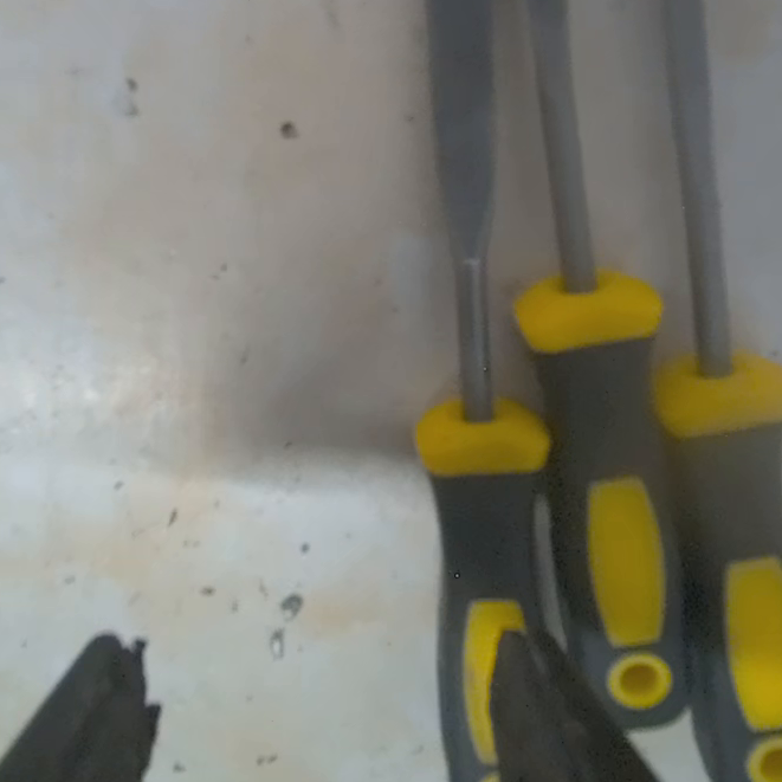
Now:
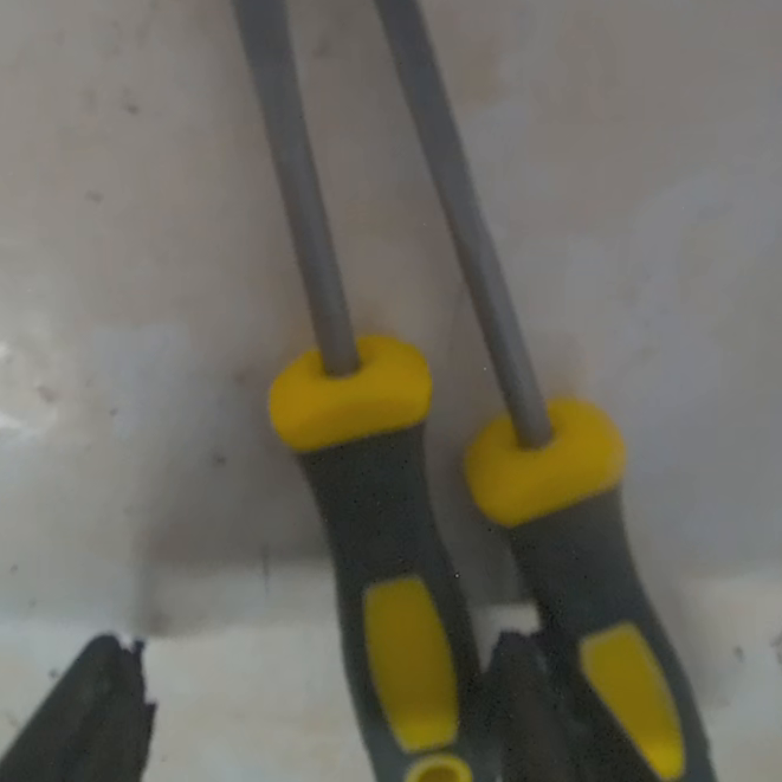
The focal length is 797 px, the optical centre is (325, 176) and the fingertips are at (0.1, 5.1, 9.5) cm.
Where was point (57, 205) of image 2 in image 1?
[378, 122]
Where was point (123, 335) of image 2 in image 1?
[414, 241]
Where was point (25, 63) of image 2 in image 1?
[371, 1]
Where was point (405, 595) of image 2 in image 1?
[626, 495]
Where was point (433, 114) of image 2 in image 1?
[689, 65]
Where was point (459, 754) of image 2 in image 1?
[660, 652]
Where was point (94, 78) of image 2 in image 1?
[423, 17]
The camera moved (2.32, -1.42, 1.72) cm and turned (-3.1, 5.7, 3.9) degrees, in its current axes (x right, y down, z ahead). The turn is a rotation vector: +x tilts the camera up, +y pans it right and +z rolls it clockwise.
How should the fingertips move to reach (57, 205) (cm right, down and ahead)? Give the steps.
Match in image 1: (378, 122)
Lens distortion: small
Without the rotation = (378, 122) rotated by (3.1, -5.7, -3.9) degrees = (293, 78)
Disparity in x = 293 - 57 = 236 px
Pixels from centre = 293 - 325 = -32 px
Depth = (focal length · move right - pixels from centre · move ahead) / disparity = (797 · 2.32 - (-32) · 1.72) / 236 = (1849.04 - (-55.04)) / 236 = 1904.08 / 236 = 8.1 cm
Right of the camera = (x - centre x) · depth / focal length = (57 - 325) · 8.1 / 797 = -2.7 cm
Down from the camera = (y - centre y) · depth / focal length = (205 - 176) · 8.1 / 797 = 0.3 cm
From the fingertips = (right, down, depth) - fingertips = (-2.7, 0.3, 8.1) - (0.1, 5.1, 9.5) = (-2.8, -4.8, -1.4) cm
Would the fingertips close on that exact spot? no
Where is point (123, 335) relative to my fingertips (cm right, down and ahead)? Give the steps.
Match in image 1: (414, 241)
Lens distortion: small
Without the rotation = (414, 241) rotated by (3.1, -5.7, -3.9) degrees = (337, 194)
Disparity in x = 337 - 123 = 214 px
Pixels from centre = 337 - 325 = 12 px
Depth = (focal length · move right - pixels from centre · move ahead) / disparity = (797 · 2.32 - 12 · 1.72) / 214 = (1849.04 - 20.64) / 214 = 1828.4 / 214 = 8.5 cm
Right of the camera = (x - centre x) · depth / focal length = (123 - 325) · 8.5 / 797 = -2.2 cm
Down from the camera = (y - centre y) · depth / focal length = (335 - 176) · 8.5 / 797 = 1.7 cm
From the fingertips = (right, down, depth) - fingertips = (-2.2, 1.7, 8.5) - (0.1, 5.1, 9.5) = (-2.3, -3.4, -1.0) cm
Would the fingertips close on that exact spot? no
